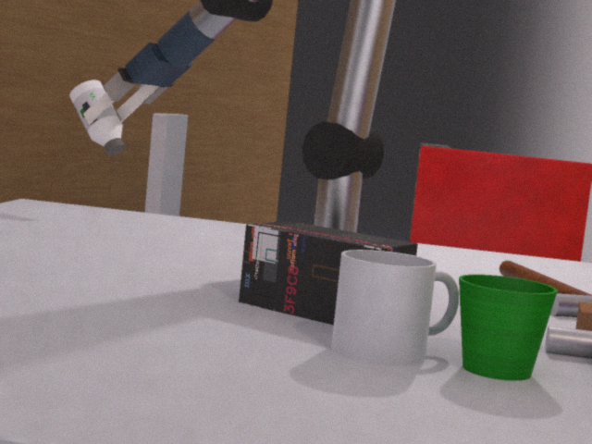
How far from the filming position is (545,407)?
31.14 inches

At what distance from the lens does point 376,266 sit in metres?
0.866

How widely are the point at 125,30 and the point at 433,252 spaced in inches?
143.74

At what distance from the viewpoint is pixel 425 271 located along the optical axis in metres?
0.875

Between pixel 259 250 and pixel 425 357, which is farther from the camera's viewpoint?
pixel 259 250

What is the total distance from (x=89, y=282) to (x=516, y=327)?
49.3 cm

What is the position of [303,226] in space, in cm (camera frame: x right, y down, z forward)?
(0.9, 0.5, 110.4)

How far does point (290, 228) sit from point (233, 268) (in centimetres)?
24.5

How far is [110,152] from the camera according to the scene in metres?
1.543

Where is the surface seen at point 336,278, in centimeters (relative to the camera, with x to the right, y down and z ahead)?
(4.1, 5.8, 100.9)

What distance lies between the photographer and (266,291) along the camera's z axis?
41.64 inches

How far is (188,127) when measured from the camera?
18.223 feet

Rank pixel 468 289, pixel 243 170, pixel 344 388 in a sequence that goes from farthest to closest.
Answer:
1. pixel 243 170
2. pixel 468 289
3. pixel 344 388

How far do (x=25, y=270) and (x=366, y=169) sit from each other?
438mm

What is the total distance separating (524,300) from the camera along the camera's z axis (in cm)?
84.3

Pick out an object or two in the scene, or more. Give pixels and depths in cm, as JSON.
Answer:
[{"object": "bottle", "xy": [104, 121], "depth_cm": 153.2}]

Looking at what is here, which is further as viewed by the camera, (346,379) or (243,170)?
(243,170)

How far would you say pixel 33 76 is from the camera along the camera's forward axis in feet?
14.791
